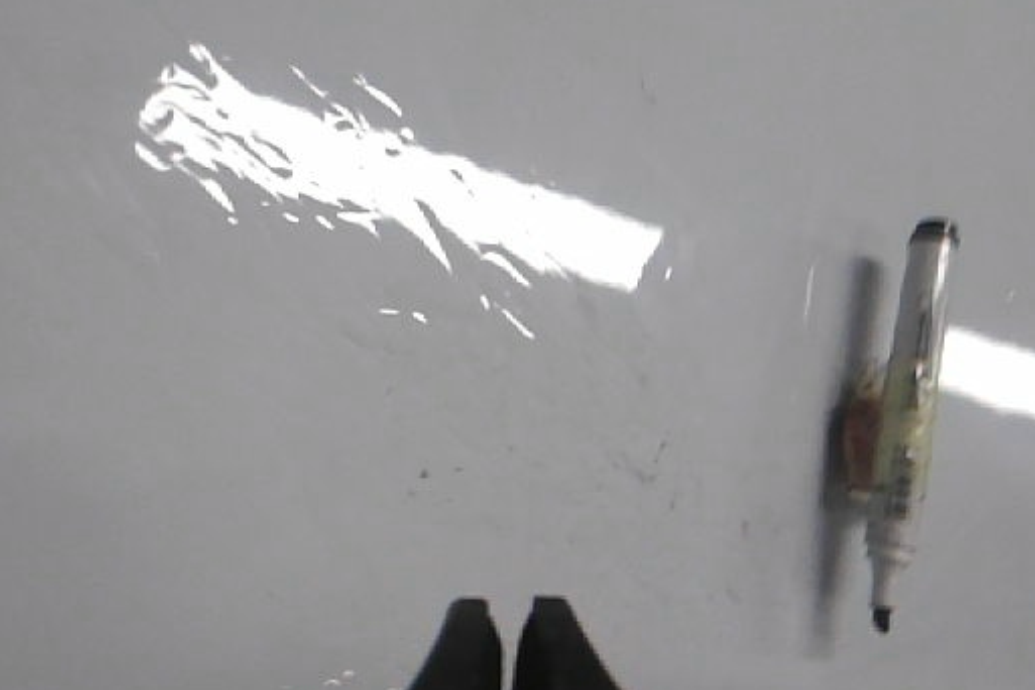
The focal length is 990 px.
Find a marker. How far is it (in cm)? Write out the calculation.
Pixel: (904, 442)
Opposite edges: (880, 630), (933, 217)
Size in pixels = √((933 - 880)² + (630 - 217)²) = 416 px
True size ≈ 13.4 cm
Depth = focal length · true size / size in pixels = 990 · 13.4 / 416 = 31.9 cm
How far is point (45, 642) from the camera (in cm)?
21.1
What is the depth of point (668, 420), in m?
0.293
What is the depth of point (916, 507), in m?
0.299
